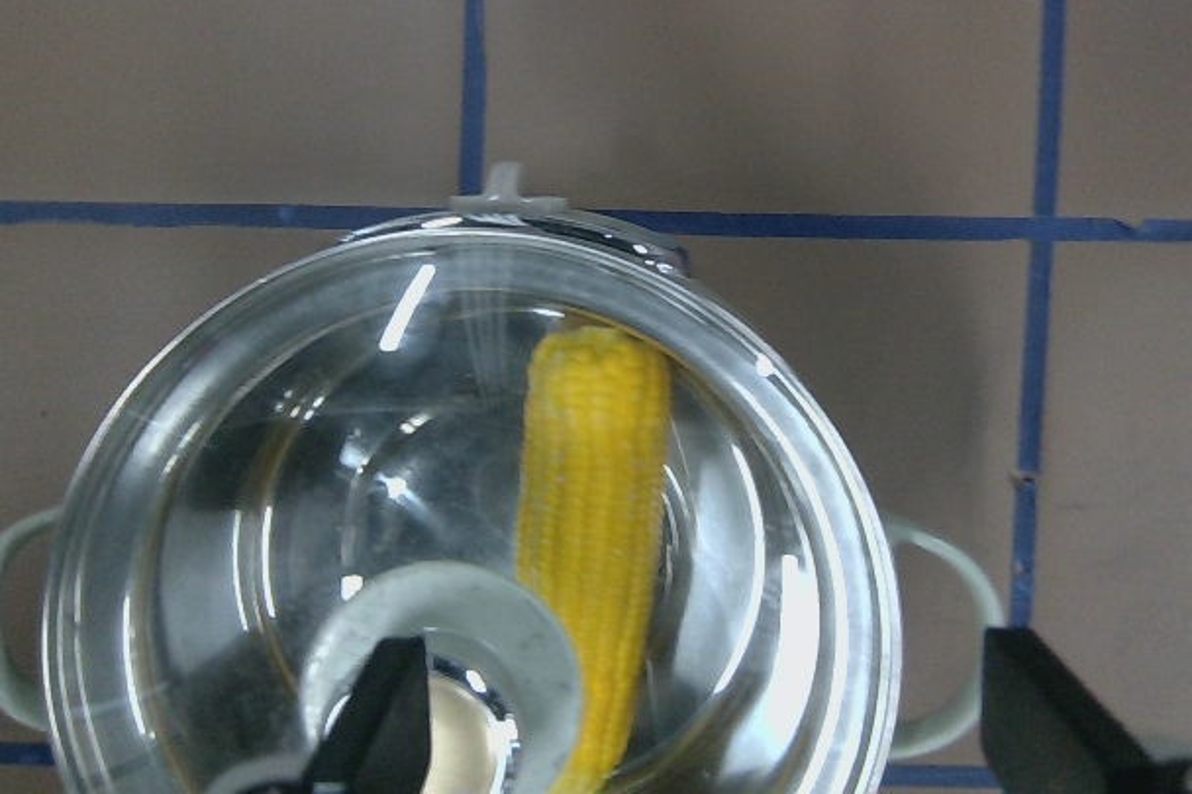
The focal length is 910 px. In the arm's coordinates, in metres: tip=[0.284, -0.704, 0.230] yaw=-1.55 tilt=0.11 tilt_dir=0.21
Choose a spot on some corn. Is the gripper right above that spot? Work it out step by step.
Corn: pixel (589, 520)
Spot straight below the gripper: (676, 483)
Gap right in the picture ≈ -0.030 m
Gap up in the picture ≈ -0.003 m
Picture right, in the arm's axes = (cos(yaw), sin(yaw)) = (cos(-1.55), sin(-1.55)) = (0.021, -1.000)
Picture up, in the arm's axes = (-sin(yaw), cos(yaw)) = (1.000, 0.021)
Move = gap right · picture right + gap up · picture up = -0.030 · (0.021, -1.000) + (-0.003) · (1.000, 0.021) = (-0.004, 0.030) m
Target = tip + move = (0.284, -0.704) + (-0.004, 0.030) = (0.280, -0.674) m
Length of the move = √((-0.004)² + 0.030²) = 0.030 m
Lined up (within 0.02 m)? 0.030 ≥ 0.02, so no
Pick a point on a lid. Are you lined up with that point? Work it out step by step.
Lid: pixel (783, 498)
Spot straight below the gripper: (676, 483)
Gap right in the picture ≈ 0.032 m
Gap up in the picture ≈ 0.005 m
Picture right, in the arm's axes = (cos(yaw), sin(yaw)) = (cos(-1.55), sin(-1.55)) = (0.021, -1.000)
Picture up, in the arm's axes = (-sin(yaw), cos(yaw)) = (1.000, 0.021)
Move = gap right · picture right + gap up · picture up = 0.032 · (0.021, -1.000) + 0.005 · (1.000, 0.021) = (0.006, -0.032) m
Target = tip + move = (0.284, -0.704) + (0.006, -0.032) = (0.290, -0.736) m
Length of the move = √(0.006² + (-0.032)²) = 0.033 m
Lined up (within 0.02 m)? 0.033 ≥ 0.02, so no
